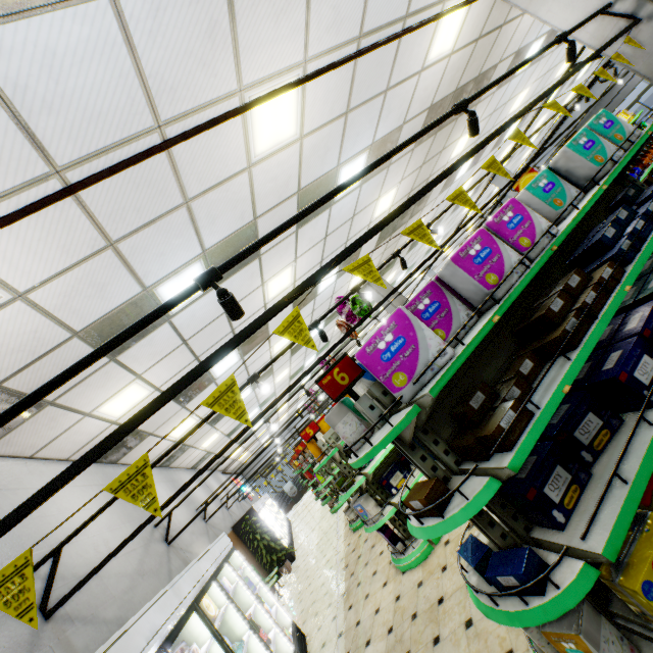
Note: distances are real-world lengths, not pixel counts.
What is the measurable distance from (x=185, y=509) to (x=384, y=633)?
6626 millimetres

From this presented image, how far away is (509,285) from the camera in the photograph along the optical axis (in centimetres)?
246

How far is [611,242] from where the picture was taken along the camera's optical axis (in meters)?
2.87

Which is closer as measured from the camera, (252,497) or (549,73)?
(549,73)

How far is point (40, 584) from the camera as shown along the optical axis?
11.0 ft

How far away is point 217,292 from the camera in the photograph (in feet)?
6.45

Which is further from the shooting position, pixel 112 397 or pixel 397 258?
pixel 397 258

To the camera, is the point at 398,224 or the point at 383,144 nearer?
the point at 383,144

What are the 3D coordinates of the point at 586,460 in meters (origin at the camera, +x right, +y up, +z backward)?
(1.79, -0.92, -2.25)

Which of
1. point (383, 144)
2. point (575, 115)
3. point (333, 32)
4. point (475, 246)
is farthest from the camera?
point (575, 115)

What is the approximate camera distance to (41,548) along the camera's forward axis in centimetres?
371

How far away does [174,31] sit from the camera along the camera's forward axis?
2438mm

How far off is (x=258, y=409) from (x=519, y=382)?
1353 centimetres

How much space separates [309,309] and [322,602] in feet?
22.5

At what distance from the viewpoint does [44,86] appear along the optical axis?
2121mm

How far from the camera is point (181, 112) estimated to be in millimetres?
2893

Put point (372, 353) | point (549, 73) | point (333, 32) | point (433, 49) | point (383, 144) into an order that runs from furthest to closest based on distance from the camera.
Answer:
point (549, 73)
point (383, 144)
point (433, 49)
point (333, 32)
point (372, 353)

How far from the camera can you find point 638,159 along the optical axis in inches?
396

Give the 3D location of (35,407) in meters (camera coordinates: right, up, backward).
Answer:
(-3.67, -1.02, -4.11)

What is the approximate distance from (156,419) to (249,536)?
22.2ft

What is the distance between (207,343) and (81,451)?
278 cm

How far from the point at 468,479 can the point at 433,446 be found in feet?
1.11

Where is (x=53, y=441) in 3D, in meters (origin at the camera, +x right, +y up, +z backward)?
(-4.09, -1.72, -4.89)
